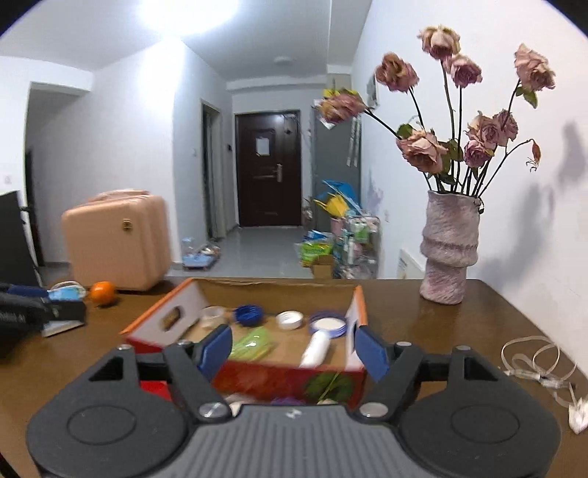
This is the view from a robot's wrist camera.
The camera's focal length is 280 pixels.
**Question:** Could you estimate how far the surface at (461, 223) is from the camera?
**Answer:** 47 cm

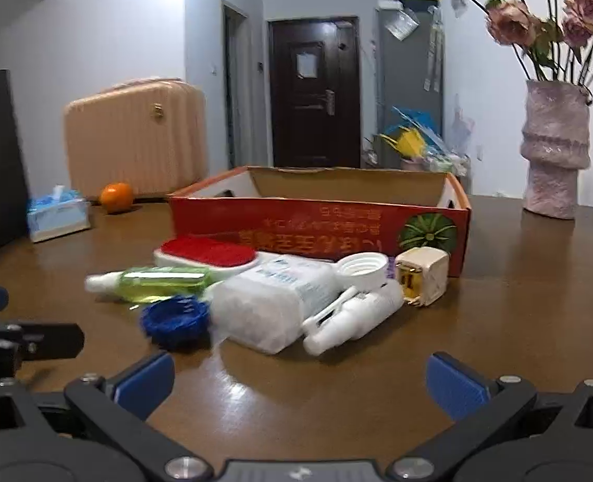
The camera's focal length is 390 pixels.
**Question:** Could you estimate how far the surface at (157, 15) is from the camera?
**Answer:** 262 cm

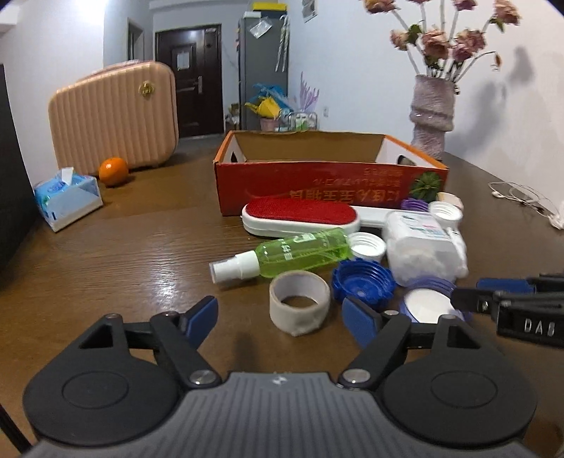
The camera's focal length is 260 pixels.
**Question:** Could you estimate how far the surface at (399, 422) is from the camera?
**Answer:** 4 cm

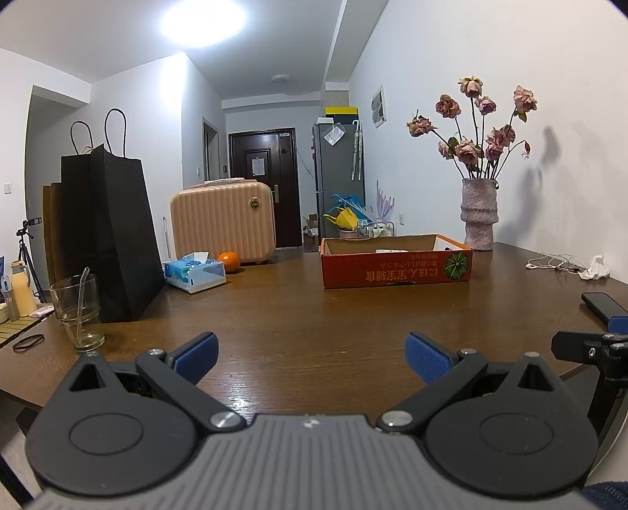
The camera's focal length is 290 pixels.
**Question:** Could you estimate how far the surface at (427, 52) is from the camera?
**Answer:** 133 cm

